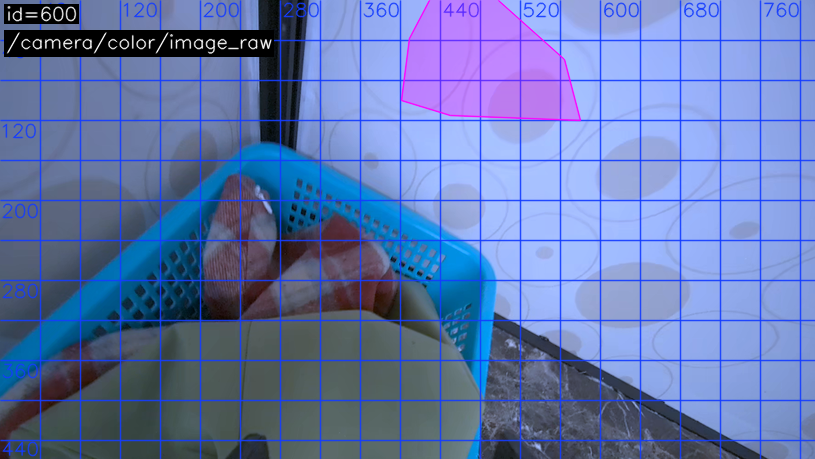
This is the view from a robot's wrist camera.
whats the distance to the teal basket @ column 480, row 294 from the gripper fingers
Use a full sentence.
The distance from the fingertips to the teal basket @ column 480, row 294 is 8.3 inches.
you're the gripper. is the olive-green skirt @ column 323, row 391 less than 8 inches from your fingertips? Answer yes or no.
Yes
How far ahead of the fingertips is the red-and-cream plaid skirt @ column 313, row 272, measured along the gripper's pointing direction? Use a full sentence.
To be level with the red-and-cream plaid skirt @ column 313, row 272, the gripper must still advance 6.0 inches.
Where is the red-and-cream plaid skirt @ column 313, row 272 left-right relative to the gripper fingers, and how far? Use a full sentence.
The side-to-side move that centers the gripper on the red-and-cream plaid skirt @ column 313, row 272 is 1.9 inches to the left.
